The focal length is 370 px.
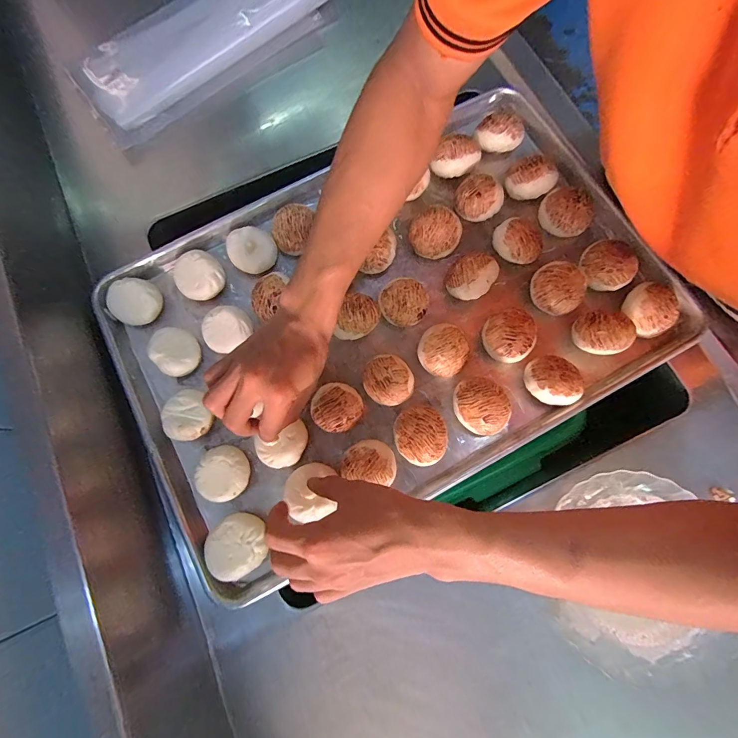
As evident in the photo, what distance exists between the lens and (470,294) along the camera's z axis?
16.68 inches

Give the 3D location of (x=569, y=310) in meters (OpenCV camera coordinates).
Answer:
(0.232, -0.068, 0.431)

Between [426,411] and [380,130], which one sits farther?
[426,411]

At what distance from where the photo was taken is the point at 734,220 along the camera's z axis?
23.5 centimetres

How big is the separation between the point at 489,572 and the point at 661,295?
1.163 feet

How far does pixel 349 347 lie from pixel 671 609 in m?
0.342

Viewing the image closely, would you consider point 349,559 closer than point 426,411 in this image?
Yes

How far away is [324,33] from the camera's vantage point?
57.2 centimetres

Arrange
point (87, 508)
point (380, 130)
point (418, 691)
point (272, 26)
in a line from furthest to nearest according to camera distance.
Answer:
point (272, 26) > point (87, 508) > point (418, 691) > point (380, 130)

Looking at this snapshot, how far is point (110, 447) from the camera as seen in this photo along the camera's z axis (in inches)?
18.64

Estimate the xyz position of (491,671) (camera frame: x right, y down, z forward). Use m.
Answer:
(0.121, 0.298, 0.367)

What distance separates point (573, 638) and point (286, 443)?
1.084ft

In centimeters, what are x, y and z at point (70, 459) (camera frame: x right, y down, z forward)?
(-35.6, 10.8, 44.4)

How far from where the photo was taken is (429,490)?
379 mm

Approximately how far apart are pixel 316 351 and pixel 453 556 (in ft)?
0.639

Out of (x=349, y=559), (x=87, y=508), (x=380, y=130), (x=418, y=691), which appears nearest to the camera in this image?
(x=349, y=559)

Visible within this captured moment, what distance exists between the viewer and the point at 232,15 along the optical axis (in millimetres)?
553

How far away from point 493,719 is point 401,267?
0.485 m

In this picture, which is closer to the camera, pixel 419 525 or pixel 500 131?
pixel 419 525

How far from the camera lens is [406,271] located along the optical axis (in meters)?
0.468

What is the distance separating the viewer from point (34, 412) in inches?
17.83

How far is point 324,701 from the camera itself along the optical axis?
0.367 m

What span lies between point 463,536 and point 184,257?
1.372ft
